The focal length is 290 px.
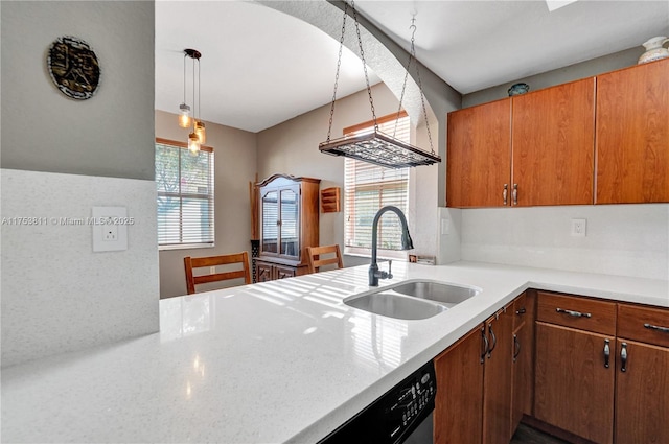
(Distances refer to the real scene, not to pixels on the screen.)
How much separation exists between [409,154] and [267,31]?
141 cm

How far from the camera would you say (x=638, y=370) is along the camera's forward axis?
4.51 ft

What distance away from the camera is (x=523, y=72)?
6.86ft

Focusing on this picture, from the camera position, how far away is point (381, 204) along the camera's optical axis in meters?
2.88

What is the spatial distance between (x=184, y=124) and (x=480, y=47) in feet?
7.08

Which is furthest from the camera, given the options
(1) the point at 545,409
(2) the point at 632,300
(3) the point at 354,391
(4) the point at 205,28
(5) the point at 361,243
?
(5) the point at 361,243

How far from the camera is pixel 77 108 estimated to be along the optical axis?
75 cm

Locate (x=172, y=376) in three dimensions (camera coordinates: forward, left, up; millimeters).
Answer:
(642, 357, -342)

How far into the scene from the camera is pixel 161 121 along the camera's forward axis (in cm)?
360

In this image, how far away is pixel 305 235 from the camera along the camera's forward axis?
10.7 feet

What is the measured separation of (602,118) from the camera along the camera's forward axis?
64.7 inches

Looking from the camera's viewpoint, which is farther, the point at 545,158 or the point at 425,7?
the point at 545,158

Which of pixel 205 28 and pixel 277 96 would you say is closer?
pixel 205 28

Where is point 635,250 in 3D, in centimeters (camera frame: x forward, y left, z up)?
(177, -183, -17)

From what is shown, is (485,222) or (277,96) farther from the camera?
(277,96)

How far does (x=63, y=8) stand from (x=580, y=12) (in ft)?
7.05

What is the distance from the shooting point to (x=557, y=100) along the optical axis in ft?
5.85

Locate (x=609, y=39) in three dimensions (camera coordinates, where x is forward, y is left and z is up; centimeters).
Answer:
(170, -161, 107)

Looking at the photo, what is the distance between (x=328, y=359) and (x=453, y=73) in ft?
7.20

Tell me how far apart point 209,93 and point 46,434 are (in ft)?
10.6

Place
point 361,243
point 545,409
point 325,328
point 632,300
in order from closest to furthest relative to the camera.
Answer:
point 325,328 < point 632,300 < point 545,409 < point 361,243

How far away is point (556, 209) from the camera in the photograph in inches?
80.5

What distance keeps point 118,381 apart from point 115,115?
0.68 meters
